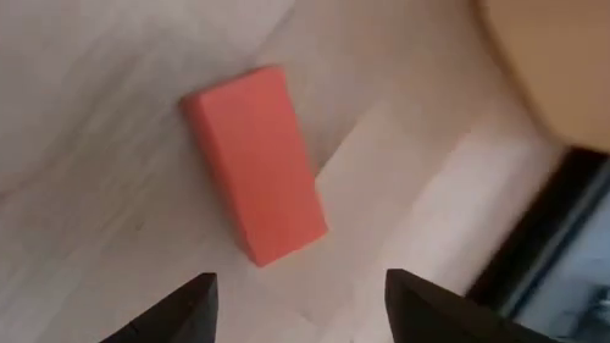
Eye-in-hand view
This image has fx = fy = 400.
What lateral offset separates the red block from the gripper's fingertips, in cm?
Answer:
1.1 cm to the left
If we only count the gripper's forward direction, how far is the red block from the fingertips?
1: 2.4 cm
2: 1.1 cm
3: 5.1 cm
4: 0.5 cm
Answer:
1
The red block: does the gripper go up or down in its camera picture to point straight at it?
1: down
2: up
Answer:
2
